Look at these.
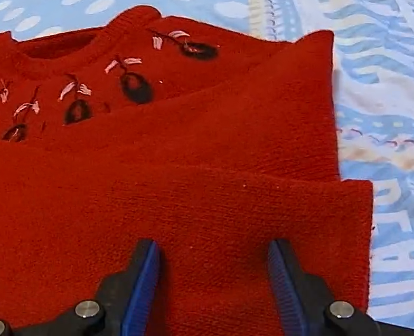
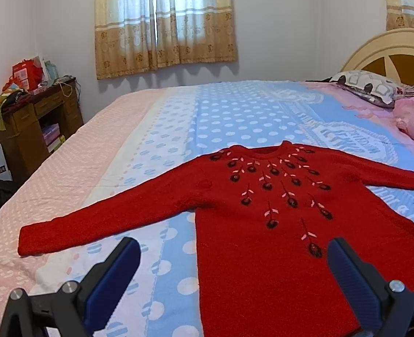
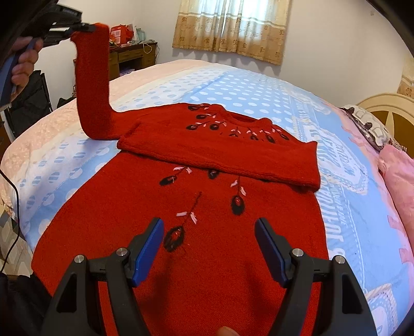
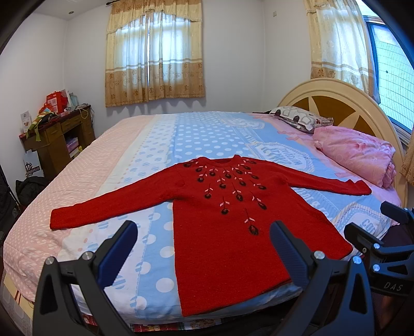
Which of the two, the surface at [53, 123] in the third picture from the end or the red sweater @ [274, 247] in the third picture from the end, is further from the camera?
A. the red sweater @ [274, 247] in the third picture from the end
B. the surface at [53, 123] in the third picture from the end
B.

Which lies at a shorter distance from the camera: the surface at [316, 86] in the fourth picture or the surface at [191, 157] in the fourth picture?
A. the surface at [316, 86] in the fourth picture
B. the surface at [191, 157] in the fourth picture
B.

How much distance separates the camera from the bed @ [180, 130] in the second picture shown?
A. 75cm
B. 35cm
A.

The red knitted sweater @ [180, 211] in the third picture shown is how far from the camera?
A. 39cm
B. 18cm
B.

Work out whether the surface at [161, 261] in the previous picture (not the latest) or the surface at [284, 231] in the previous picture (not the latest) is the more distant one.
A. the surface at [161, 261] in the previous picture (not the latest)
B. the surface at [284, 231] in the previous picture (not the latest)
B.

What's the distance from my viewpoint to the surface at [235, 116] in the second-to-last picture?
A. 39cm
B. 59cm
A.

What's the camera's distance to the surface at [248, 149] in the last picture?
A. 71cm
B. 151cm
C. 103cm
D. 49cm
A.

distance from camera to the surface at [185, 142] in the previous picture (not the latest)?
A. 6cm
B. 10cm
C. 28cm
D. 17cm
C.

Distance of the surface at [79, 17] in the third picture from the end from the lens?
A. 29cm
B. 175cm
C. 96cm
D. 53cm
B.

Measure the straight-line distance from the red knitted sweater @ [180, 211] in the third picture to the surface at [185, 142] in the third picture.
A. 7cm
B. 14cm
B.

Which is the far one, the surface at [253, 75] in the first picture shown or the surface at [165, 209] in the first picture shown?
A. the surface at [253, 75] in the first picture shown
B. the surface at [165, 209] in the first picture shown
A.

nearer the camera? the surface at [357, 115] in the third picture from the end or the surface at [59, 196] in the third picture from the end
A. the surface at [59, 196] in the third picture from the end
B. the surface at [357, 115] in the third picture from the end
A.

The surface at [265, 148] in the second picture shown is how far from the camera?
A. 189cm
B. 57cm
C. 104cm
B.

